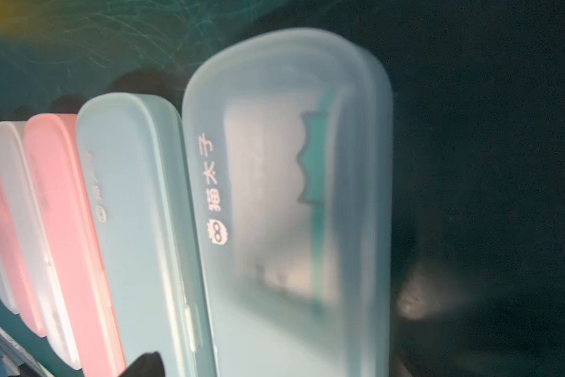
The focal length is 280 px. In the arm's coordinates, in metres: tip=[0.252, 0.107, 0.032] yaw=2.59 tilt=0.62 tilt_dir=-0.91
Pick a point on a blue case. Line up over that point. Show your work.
Blue case: at (128, 126)
Spot straight below the gripper: (295, 357)
Gap right in the picture ≈ -0.091 m
Gap up in the picture ≈ 0.075 m
Picture right, in the arm's axes = (cos(yaw), sin(yaw)) = (cos(2.59), sin(2.59)) = (-0.852, 0.524)
Picture up, in the arm's axes = (-sin(yaw), cos(yaw)) = (-0.524, -0.852)
Move = gap right × picture right + gap up × picture up = -0.091 × (-0.852, 0.524) + 0.075 × (-0.524, -0.852) = (0.038, -0.112) m
New position = tip + move = (0.252, 0.107) + (0.038, -0.112) = (0.290, -0.005) m
Length of the move = √(0.038² + (-0.112)²) = 0.118 m
Already lined up (within 0.02 m)? 0.118 ≥ 0.02, so no
